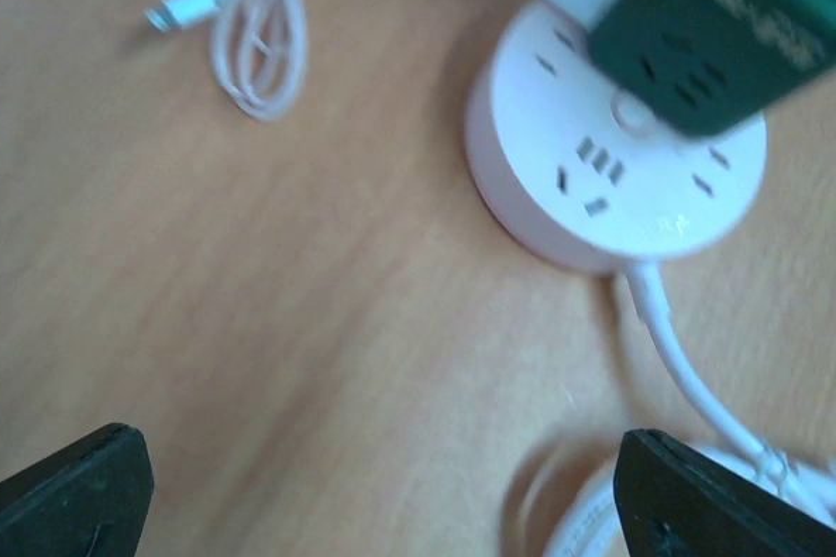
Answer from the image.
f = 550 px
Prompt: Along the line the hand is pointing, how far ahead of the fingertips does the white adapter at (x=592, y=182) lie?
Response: 10.1cm

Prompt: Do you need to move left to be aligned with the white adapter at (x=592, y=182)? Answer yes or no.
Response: No

